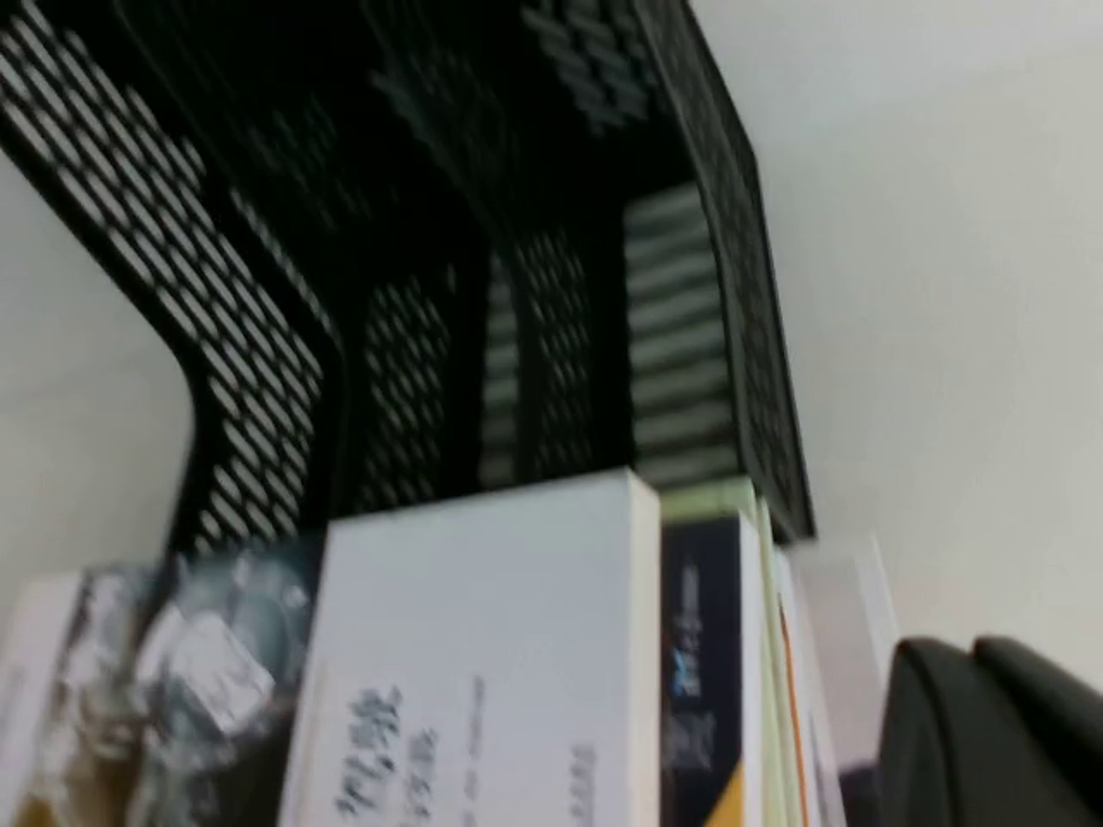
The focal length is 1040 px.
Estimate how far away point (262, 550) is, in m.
0.332
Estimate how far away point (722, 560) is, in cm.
29.1
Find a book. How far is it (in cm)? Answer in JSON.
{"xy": [479, 690], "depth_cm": 27.3}
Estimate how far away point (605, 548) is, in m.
0.278
